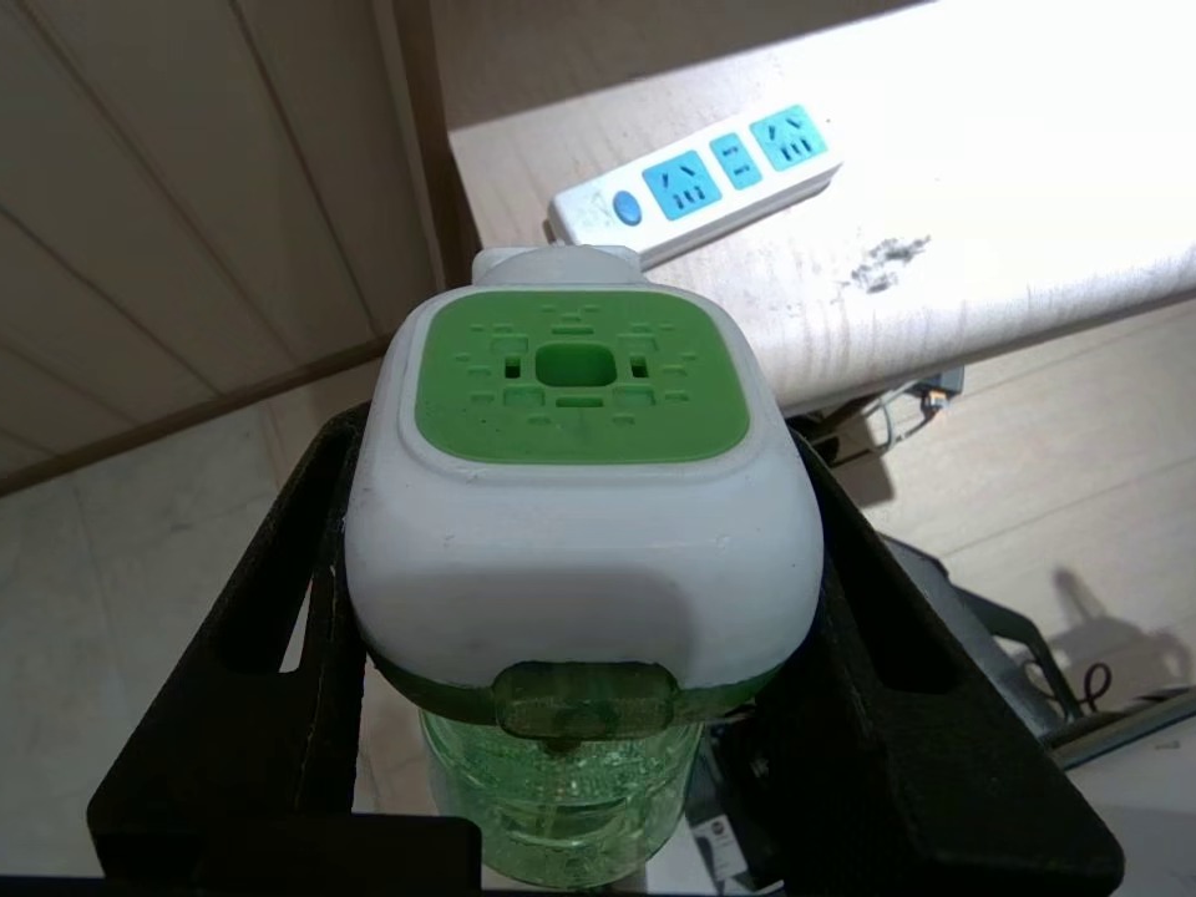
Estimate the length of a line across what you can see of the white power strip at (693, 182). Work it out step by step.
Real size ≈ 5.7 cm
Opposite edges: (676, 142), (717, 235)
Apparent size = √((717 - 676)² + (235 - 142)²) = 102 px
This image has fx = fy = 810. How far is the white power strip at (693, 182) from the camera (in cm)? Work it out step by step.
Distance = focal length · real size / apparent size = 810 · 5.7 / 102 = 45.3 cm
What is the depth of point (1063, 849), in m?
0.06
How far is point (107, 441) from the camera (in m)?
1.18
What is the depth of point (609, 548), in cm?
7.6
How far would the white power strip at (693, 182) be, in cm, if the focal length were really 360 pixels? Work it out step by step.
Distance = focal length · real size / apparent size = 360 · 5.7 / 102 = 20.1 cm
